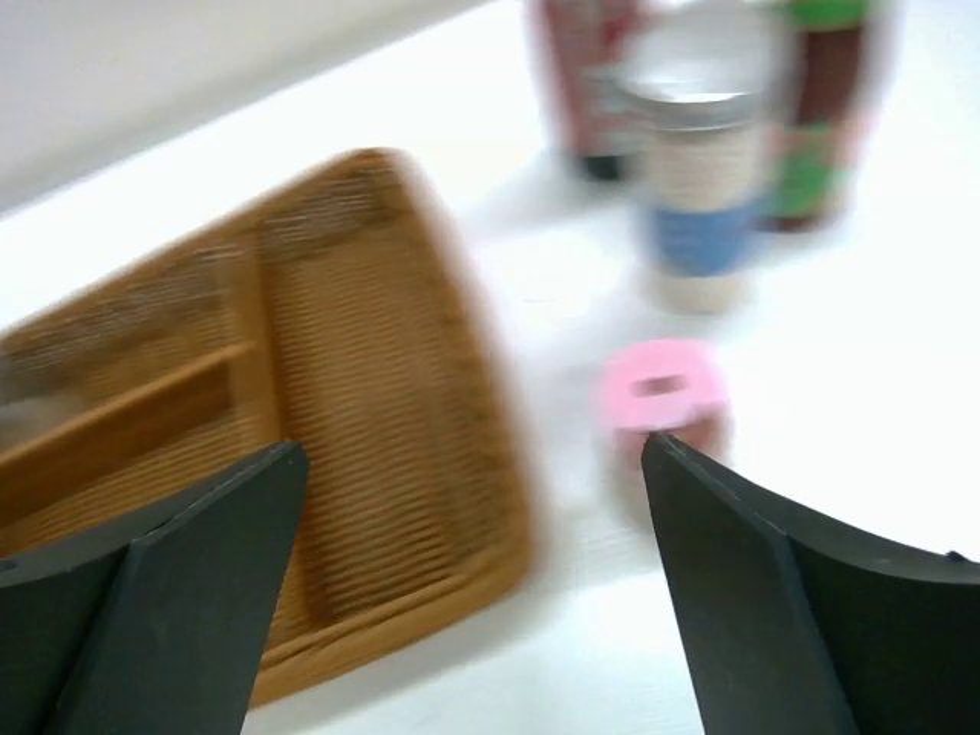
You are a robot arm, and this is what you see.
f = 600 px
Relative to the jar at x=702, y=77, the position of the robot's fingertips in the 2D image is lower.
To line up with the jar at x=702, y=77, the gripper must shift right.
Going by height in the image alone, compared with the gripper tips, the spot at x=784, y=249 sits higher.
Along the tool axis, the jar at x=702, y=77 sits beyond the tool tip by 13.8 cm.
